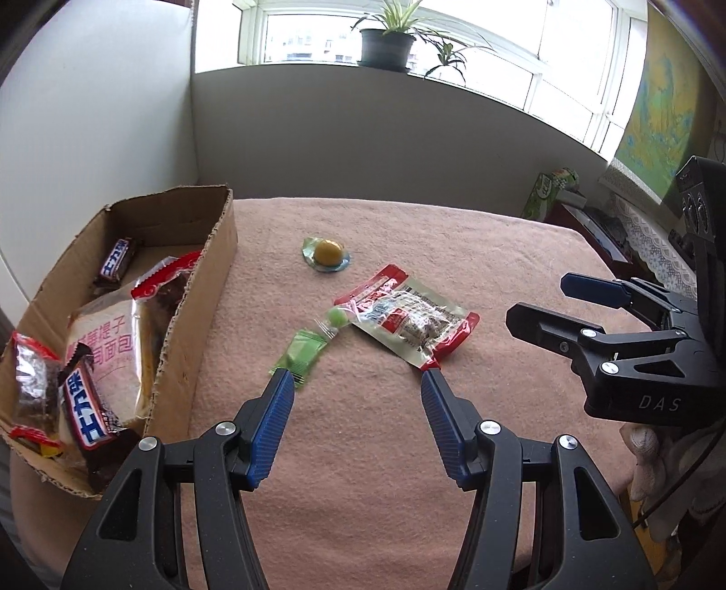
closer to camera (point column 271, row 367 vs point column 267, row 185)	point column 271, row 367
closer to camera (point column 529, row 90 vs point column 296, row 270)	point column 296, row 270
closer to camera (point column 396, row 466 vs point column 391, row 157)	point column 396, row 466
point column 196, row 388 observed depth (m)	0.15
true distance point column 529, row 90 to point column 391, row 157 (m)	1.35
